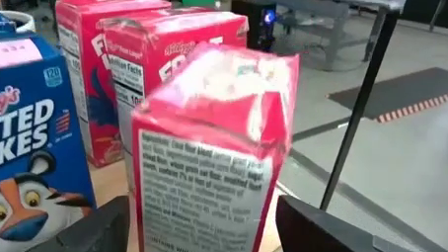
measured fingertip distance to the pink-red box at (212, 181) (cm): 2.9
